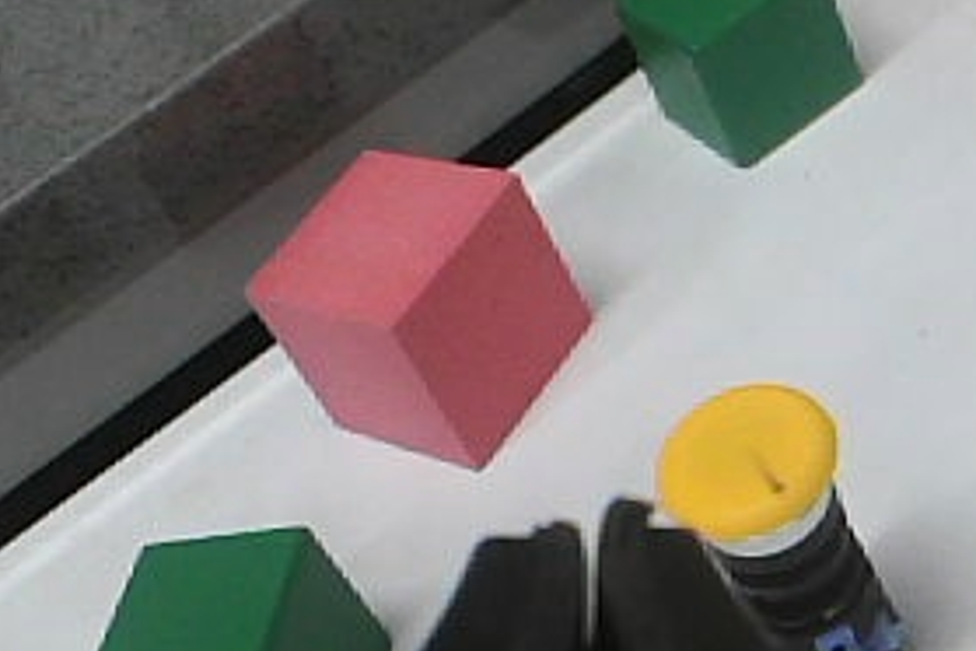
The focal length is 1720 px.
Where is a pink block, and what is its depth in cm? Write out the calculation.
Location: (421, 299)
Edge pixels: (315, 205), (537, 392)
Apparent span = sqrt((537 - 315)^2 + (392 - 205)^2) = 290 px
Physical span ≈ 8.1 cm
Distance = focal length * physical span / apparent span = 1720 * 8.1 / 290 = 48.0 cm
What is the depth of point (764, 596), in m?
0.35
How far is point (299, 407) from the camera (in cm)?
52.1
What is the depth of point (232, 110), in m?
0.50
